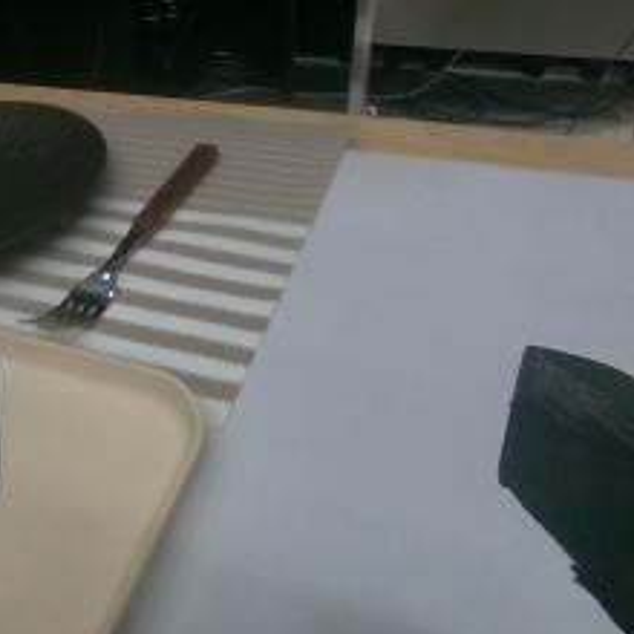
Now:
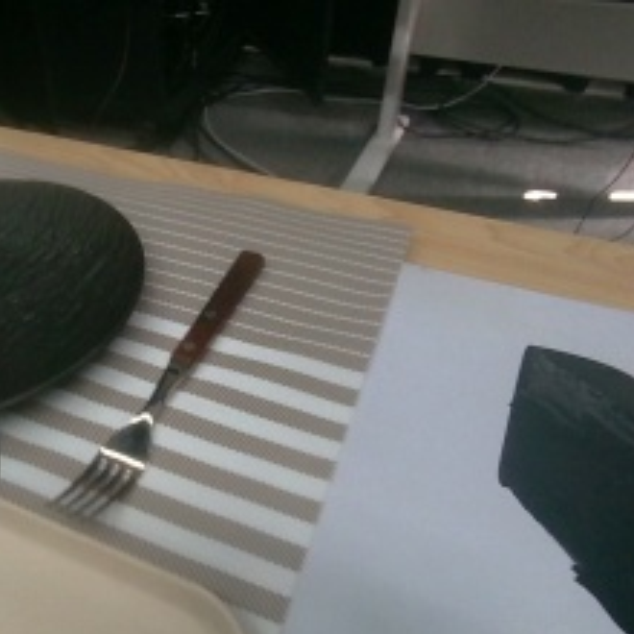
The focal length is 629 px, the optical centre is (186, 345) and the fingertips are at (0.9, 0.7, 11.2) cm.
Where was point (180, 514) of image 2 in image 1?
[141, 334]
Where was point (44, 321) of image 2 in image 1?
[16, 203]
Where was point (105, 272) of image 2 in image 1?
[71, 164]
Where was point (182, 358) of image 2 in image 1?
[142, 225]
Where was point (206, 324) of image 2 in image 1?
[163, 197]
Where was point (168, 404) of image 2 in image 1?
[130, 259]
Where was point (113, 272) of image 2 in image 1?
[78, 163]
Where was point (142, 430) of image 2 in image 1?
[105, 279]
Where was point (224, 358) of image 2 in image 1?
[181, 223]
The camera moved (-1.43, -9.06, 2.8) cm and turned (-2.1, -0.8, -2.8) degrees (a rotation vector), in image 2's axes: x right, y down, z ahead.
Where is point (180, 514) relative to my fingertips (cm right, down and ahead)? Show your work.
In image 1: (141, 334)
Lens distortion: small
With the camera's turn undone = (141, 334) rotated by (2.1, 0.8, 2.8) degrees = (151, 309)
Disparity in y = 309 - 514 = -205 px
Pixels from centre = 309 - 345 = -36 px
Depth = (focal length * move down - pixels from centre * move ahead) / disparity = (629 * (-9.06) - (-36) * 2.8) / (-205) = (-5698.74 - (-100.8)) / (-205) = -5597.94 / (-205) = 27.3 cm
Right of the camera = (x - centre x) * depth / focal length = (180 - 186) * 27.3 / 629 = -0.3 cm
Down from the camera = (y - centre y) * depth / focal length = (514 - 345) * 27.3 / 629 = 7.3 cm
Offset = (right, down, depth) - fingertips = (-0.3, 7.3, 27.3) - (0.9, 0.7, 11.2) = (-1.2, 6.6, 16.1) cm
Would the fingertips close on that exact spot? no
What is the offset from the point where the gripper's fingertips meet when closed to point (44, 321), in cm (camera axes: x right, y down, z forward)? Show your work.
In image 1: (16, 203)
Lens distortion: small
With the camera's turn undone = (16, 203) rotated by (2.1, 0.8, 2.8) degrees = (32, 171)
Disparity in y = 171 - 321 = -150 px
Pixels from centre = 171 - 345 = -174 px
Depth = (focal length * move down - pixels from centre * move ahead) / disparity = (629 * (-9.06) - (-174) * 2.8) / (-150) = (-5698.74 - (-487.2)) / (-150) = -5211.54 / (-150) = 34.7 cm
Right of the camera = (x - centre x) * depth / focal length = (44 - 186) * 34.7 / 629 = -7.8 cm
Down from the camera = (y - centre y) * depth / focal length = (321 - 345) * 34.7 / 629 = -1.3 cm
Offset = (right, down, depth) - fingertips = (-7.8, -1.3, 34.7) - (0.9, 0.7, 11.2) = (-8.7, -2.0, 23.5) cm
Would the fingertips close on that exact spot? no
